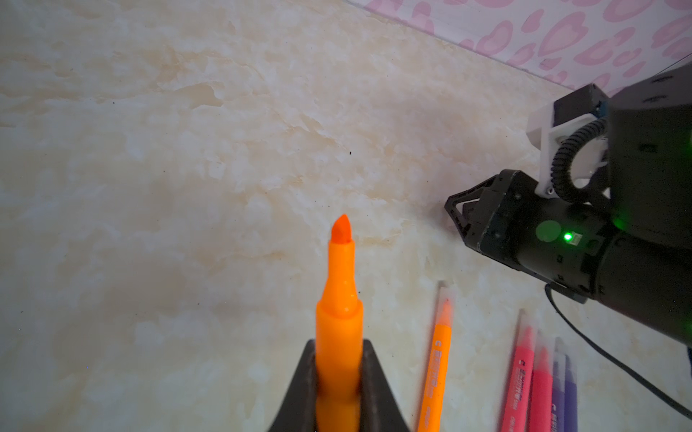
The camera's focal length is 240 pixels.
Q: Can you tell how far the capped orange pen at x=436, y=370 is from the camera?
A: Roughly 0.216m
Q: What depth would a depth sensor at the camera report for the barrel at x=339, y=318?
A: Roughly 0.070m
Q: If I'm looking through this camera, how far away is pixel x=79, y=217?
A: Roughly 0.181m
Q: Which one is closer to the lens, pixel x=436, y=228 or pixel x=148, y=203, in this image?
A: Pixel x=148, y=203
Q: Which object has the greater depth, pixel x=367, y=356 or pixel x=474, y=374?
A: Pixel x=474, y=374
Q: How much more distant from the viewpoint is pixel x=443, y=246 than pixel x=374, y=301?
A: Roughly 0.046m
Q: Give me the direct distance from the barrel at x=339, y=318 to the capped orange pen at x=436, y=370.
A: Roughly 0.199m
